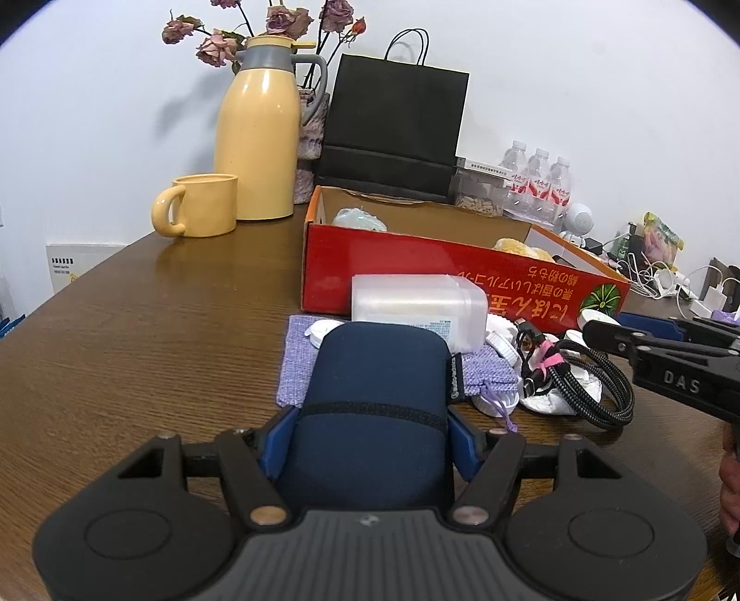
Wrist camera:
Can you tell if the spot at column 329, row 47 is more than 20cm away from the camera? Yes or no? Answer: yes
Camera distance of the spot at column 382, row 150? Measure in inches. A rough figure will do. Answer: ~23in
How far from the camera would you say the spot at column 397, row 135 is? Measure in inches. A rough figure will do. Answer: ~23in
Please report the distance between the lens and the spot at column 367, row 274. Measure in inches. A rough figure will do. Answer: ~10in
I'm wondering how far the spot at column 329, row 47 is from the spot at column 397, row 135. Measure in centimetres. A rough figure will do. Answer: ~28cm
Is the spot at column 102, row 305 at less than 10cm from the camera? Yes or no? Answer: no
